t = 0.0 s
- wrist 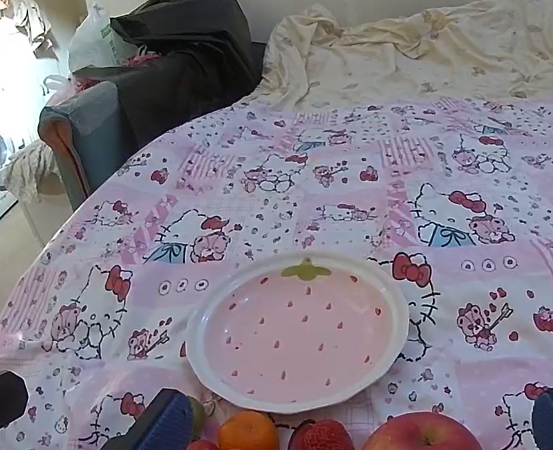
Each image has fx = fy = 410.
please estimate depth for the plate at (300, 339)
Approximately 36.8 centimetres.

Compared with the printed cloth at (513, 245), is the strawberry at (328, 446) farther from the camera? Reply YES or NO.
NO.

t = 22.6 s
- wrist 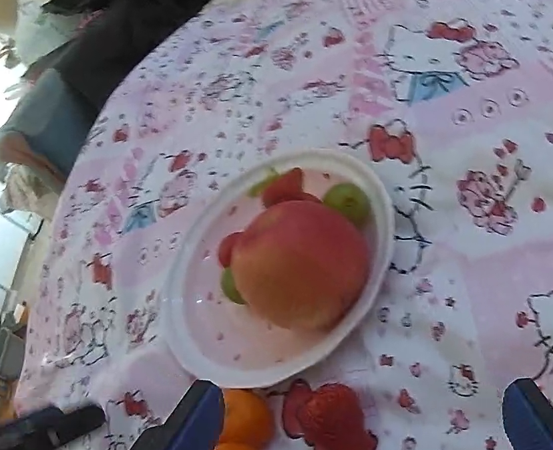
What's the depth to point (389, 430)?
Approximately 19.4 centimetres.

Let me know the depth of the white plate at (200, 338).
Approximately 30.9 centimetres.

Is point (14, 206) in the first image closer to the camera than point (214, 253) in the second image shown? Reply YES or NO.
NO.

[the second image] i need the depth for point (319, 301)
Approximately 23.3 centimetres.

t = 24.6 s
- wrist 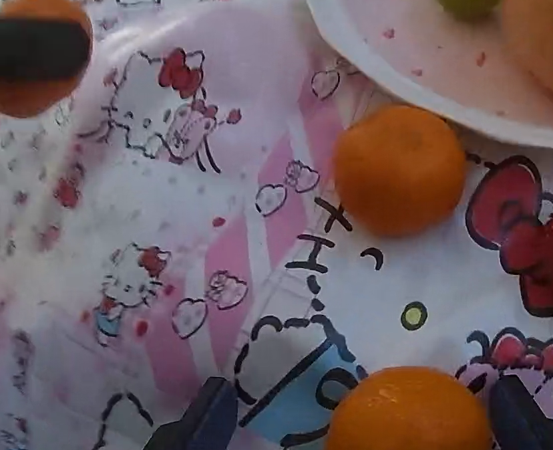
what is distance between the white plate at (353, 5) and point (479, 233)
Approximately 12.2 centimetres.

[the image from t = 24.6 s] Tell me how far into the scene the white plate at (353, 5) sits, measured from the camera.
Approximately 17.3 centimetres.

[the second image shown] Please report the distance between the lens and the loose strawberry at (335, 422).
Approximately 19.4 centimetres.

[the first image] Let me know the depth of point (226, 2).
Approximately 130.5 centimetres.

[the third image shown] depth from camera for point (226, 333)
Approximately 12.3 centimetres.

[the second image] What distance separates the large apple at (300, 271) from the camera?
Approximately 22.9 centimetres.

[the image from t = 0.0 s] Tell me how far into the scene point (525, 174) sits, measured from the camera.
Approximately 51.1 centimetres.

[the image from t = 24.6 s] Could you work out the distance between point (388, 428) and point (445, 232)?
Approximately 7.3 centimetres.

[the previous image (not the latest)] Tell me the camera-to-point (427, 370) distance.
Approximately 19.8 centimetres.

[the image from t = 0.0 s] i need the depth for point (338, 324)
Approximately 37.4 centimetres.

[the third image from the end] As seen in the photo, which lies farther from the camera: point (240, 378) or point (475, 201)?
Point (475, 201).

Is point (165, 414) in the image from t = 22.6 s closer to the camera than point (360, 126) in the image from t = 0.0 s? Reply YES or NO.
YES.

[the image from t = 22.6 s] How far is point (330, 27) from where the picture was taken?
Approximately 48.1 centimetres.

